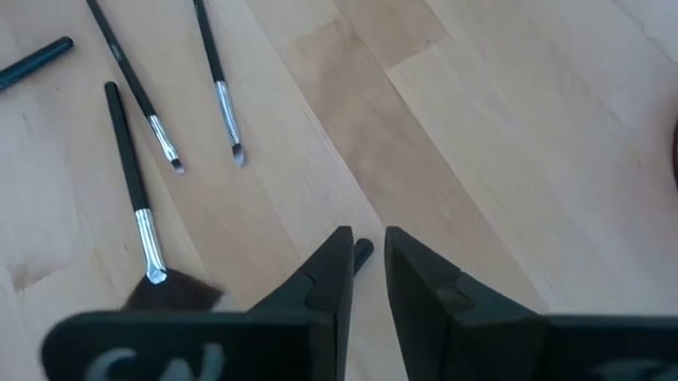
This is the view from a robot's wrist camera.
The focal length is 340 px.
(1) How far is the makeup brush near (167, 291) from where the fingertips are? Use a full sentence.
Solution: From the end effector fingertips to the makeup brush near (167, 291) it is 12 centimeters.
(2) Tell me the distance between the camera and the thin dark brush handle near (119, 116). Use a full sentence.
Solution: The camera is separated from the thin dark brush handle near (119, 116) by 20 centimeters.
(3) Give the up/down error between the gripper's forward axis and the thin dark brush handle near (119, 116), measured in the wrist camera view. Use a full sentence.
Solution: In the wrist camera image, the vertical offset of the thin dark brush handle near (119, 116) from the gripper's pointing line is 3 centimeters up.
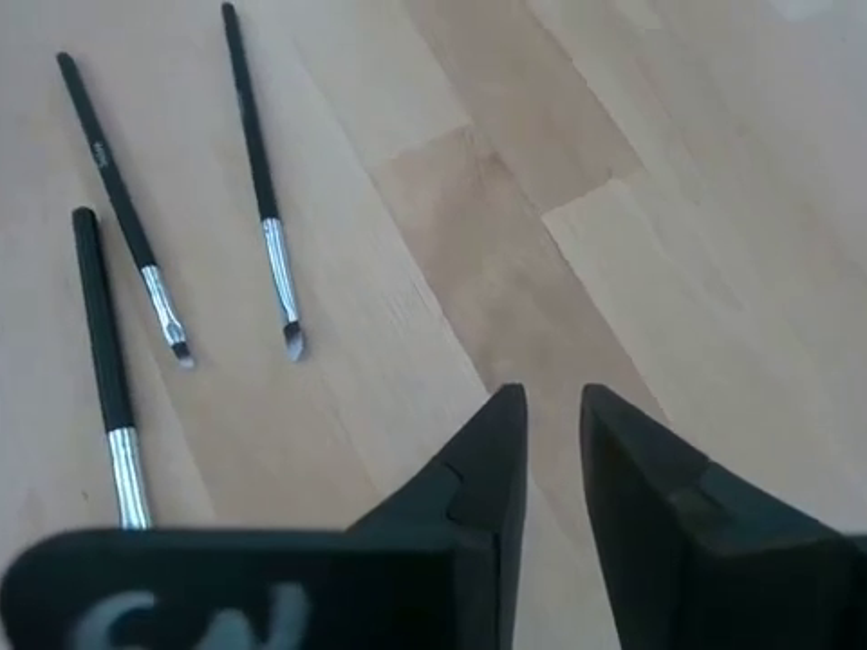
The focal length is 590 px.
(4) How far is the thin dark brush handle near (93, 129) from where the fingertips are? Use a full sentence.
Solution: From the end effector fingertips to the thin dark brush handle near (93, 129) it is 22 centimeters.
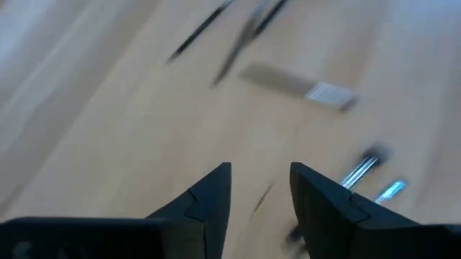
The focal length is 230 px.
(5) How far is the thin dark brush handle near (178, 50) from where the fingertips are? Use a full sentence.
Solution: From the end effector fingertips to the thin dark brush handle near (178, 50) it is 24 centimeters.
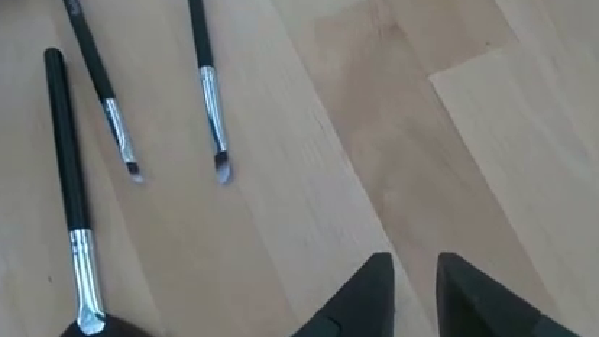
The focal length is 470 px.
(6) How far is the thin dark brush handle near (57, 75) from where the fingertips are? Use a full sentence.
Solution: From the end effector fingertips to the thin dark brush handle near (57, 75) it is 19 centimeters.
